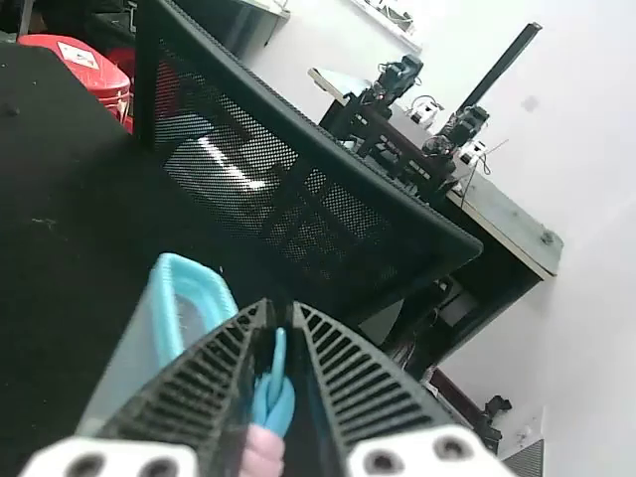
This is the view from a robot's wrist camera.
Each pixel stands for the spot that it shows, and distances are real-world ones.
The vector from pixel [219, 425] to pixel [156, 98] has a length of 560 mm.
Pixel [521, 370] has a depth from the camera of 1564 mm.
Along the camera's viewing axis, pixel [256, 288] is 526 mm out.
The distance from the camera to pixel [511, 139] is 1705 mm.
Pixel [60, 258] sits 415 mm from the camera.
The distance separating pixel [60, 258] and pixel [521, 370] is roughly 1558 mm.
